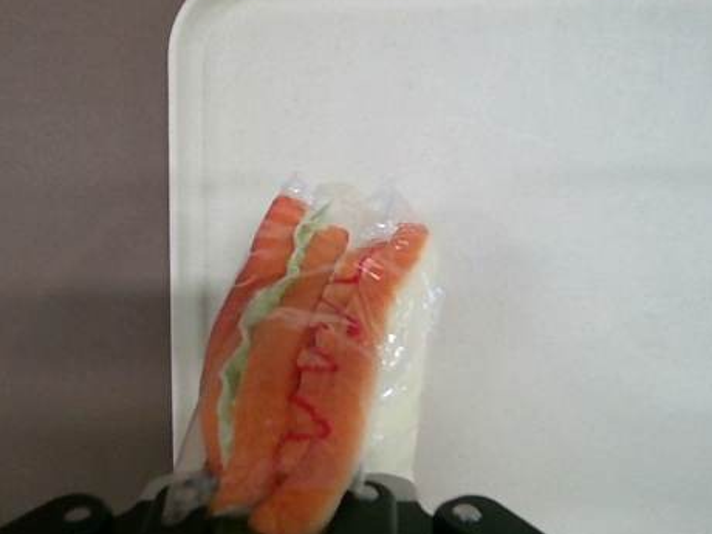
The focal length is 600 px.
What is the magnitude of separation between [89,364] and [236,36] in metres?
0.15

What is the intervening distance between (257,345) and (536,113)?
0.16 m

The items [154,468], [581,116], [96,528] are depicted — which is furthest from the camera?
[154,468]

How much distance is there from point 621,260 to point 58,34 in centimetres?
24.5

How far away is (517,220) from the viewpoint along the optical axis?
23.7 cm

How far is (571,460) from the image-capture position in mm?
245

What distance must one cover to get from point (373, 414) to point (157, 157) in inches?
6.40

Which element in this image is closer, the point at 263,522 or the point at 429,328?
the point at 263,522

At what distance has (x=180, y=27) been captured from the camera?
8.87 inches

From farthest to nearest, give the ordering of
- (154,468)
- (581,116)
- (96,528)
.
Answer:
(154,468), (581,116), (96,528)

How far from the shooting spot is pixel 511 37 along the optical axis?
0.23 metres

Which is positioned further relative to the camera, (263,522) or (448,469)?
(448,469)

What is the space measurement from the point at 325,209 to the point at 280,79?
0.318ft

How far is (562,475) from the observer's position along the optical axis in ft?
0.81

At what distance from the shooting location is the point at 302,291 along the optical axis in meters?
0.14

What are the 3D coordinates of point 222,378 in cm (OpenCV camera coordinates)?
(-2.9, 2.4, 12.9)

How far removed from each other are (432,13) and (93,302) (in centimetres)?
18.2

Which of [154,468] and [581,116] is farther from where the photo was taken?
[154,468]

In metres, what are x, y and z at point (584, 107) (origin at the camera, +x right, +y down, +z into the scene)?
(0.088, -0.062, 0.232)

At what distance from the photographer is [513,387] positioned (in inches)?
9.57

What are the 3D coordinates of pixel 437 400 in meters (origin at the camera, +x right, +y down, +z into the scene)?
(0.033, 0.054, 0.245)

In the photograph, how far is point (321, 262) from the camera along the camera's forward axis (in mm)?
148

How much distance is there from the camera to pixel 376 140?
0.24 m
